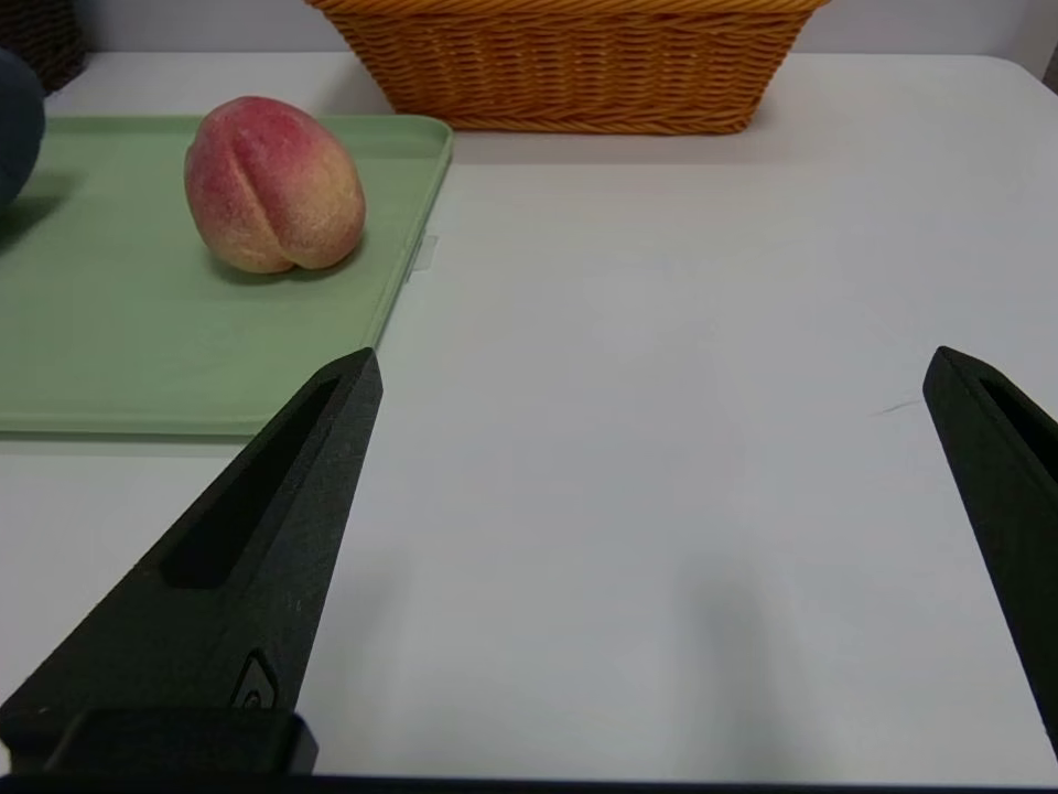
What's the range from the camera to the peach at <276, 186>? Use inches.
11.3in.
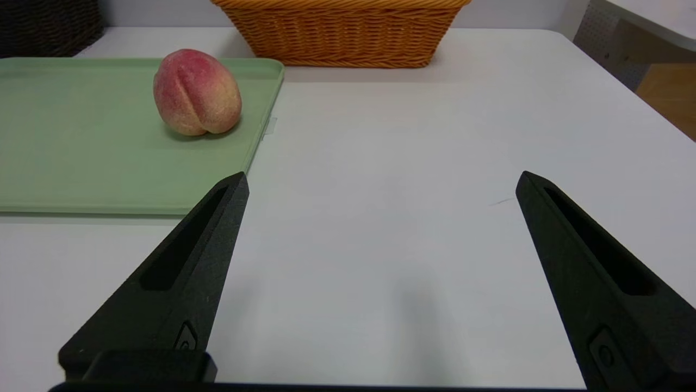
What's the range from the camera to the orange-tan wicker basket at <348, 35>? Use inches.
16.3in.
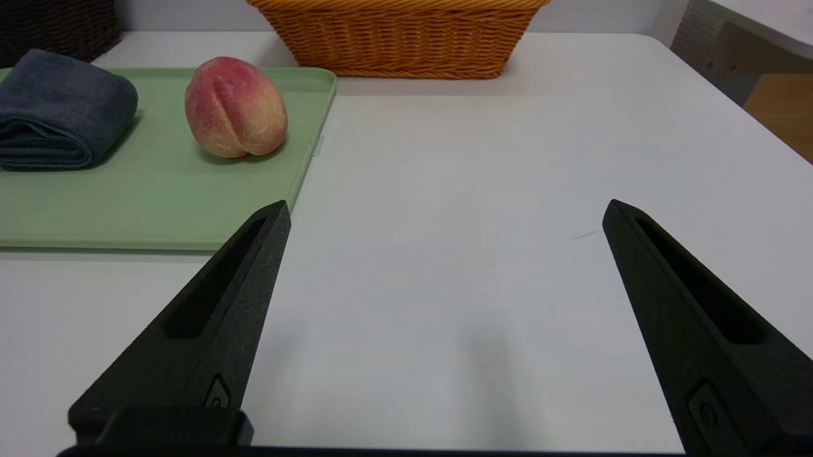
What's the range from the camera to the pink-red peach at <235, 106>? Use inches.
11.4in.
